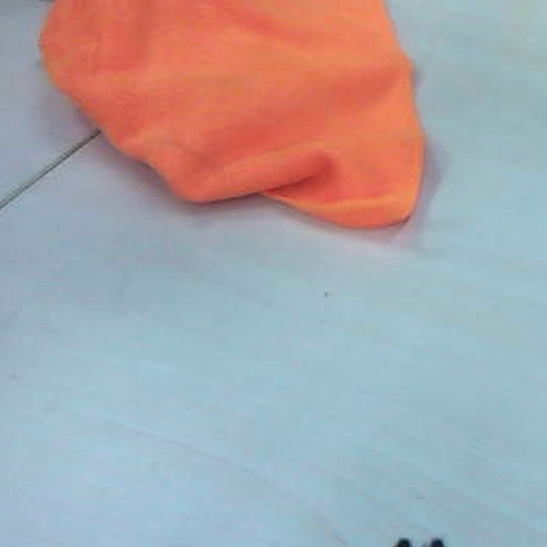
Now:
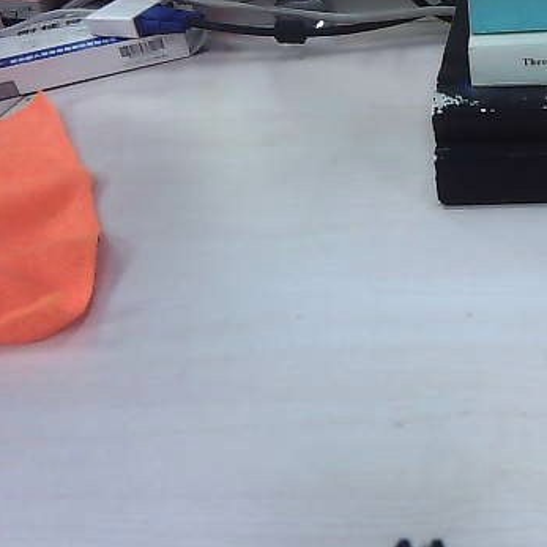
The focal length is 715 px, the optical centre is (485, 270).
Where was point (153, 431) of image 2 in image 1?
[471, 361]
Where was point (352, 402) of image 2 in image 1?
out of view
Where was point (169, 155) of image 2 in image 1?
[481, 59]
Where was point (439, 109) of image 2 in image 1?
out of view
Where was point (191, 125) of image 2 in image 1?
[502, 29]
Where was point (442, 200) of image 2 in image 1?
out of view
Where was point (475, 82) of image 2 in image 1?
out of view
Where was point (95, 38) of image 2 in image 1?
out of view
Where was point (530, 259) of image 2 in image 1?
out of view
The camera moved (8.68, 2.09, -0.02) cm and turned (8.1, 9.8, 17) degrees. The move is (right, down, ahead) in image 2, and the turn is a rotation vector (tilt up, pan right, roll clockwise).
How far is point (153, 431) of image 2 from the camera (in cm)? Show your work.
Match in image 1: (471, 361)
Lens distortion: small
Without the rotation = (471, 361) rotated by (-8.1, -9.8, -17) degrees = (391, 486)
Disparity in x = 391 - 153 = 238 px
Pixels from centre = 391 - 485 = -94 px
Depth = (focal length × move right - pixels from centre × move ahead) / disparity = (715 × 8.68 - (-94) × (-0.02)) / 238 = (6206.2 - 1.88) / 238 = 6204.32 / 238 = 26.1 cm
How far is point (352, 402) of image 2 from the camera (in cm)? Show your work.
Match in image 1: out of view, so can't triangulate
Depth by eye ≈ 26.8 cm
